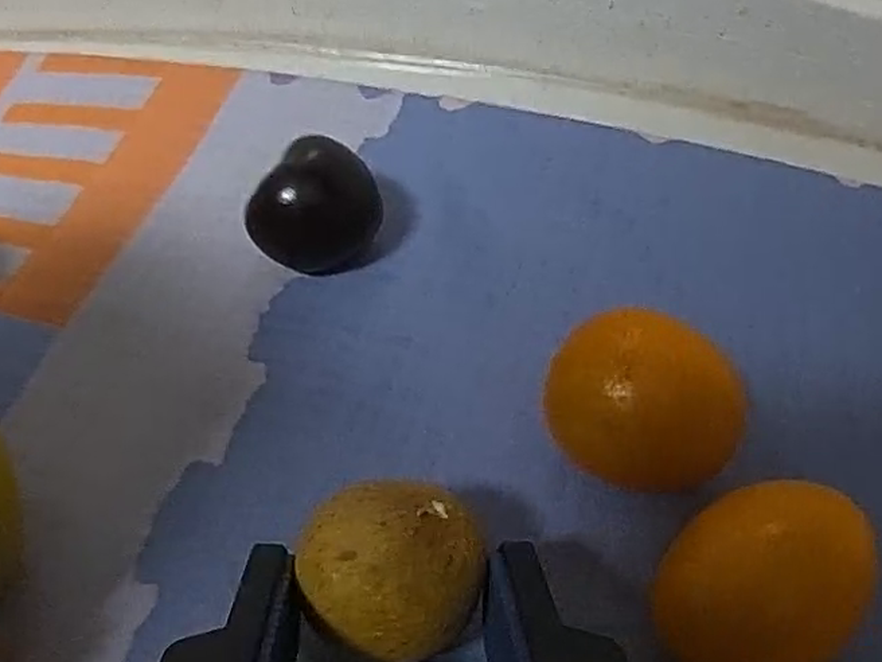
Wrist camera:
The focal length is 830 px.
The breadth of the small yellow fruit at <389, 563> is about 2.5cm.
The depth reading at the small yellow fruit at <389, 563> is 10.6cm.
